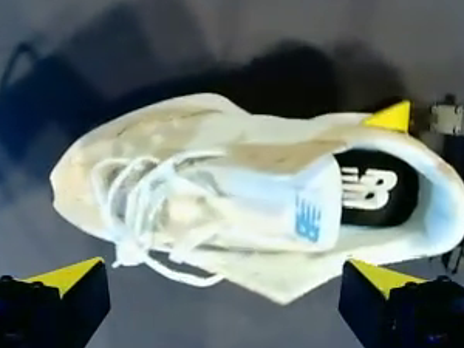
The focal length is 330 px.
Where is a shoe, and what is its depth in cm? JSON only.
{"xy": [262, 201], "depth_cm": 16.8}
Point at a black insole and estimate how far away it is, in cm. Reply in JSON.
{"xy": [378, 180], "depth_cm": 21.8}
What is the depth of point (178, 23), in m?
0.25
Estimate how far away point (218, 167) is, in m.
0.17
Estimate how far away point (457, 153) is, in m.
0.23
